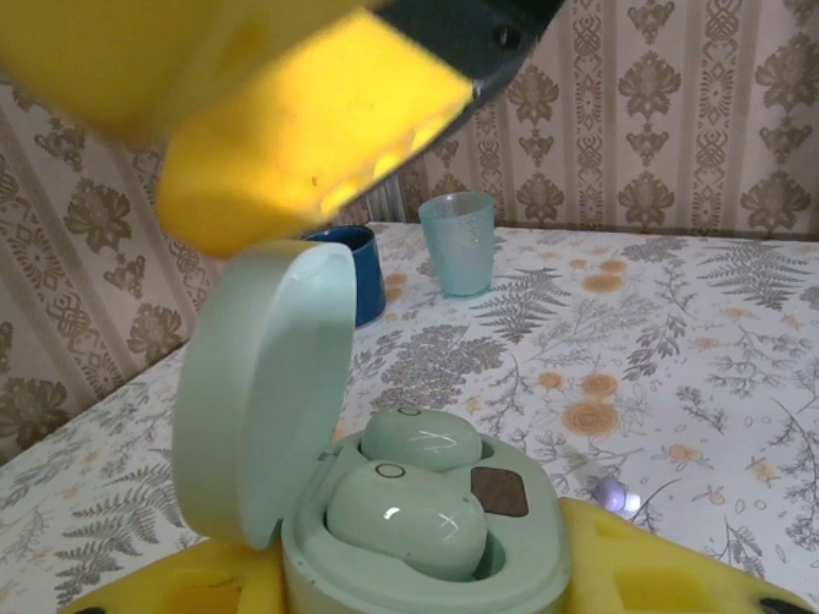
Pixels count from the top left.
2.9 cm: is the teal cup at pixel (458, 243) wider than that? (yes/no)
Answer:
Yes
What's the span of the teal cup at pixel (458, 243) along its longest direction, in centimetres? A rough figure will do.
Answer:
My estimate is 11 cm.
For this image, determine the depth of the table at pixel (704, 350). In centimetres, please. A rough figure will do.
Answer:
Somewhere near 46 cm.
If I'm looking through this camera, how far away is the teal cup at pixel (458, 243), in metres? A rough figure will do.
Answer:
It's roughly 0.57 m from the lens.
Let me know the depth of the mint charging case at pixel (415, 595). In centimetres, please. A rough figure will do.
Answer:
About 6 cm from the camera.
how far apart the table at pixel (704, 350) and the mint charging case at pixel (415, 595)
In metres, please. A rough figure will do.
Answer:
Straight line: 0.46 m.
